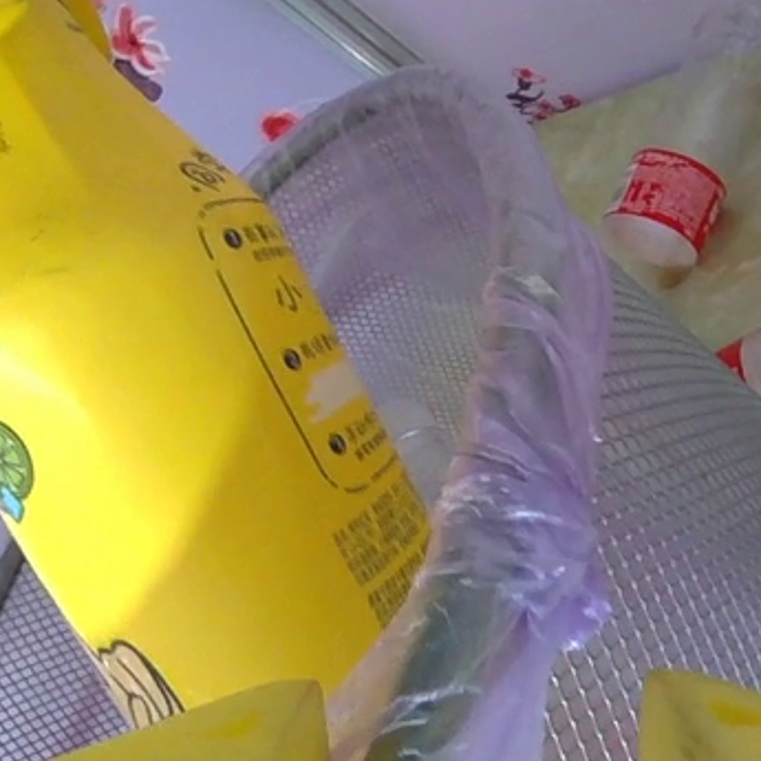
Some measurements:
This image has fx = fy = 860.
* **left or right the yellow bottle at (135, 367):** left
* **fingertip plane to the yellow bottle at (135, 367):** 49mm
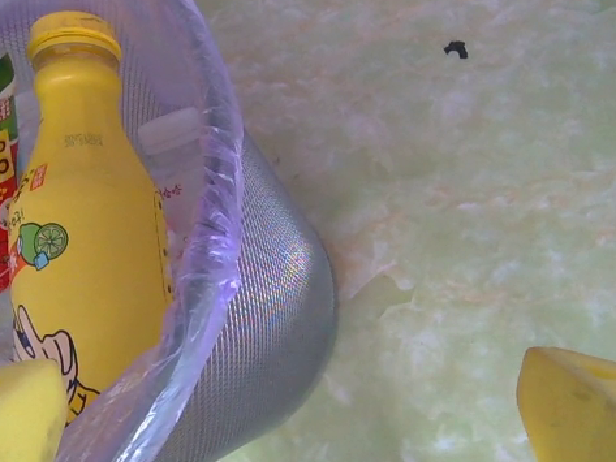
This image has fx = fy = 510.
* **left or right the yellow bottle at (87, 231):** left
* **fingertip plane to the yellow bottle at (87, 231):** 104mm
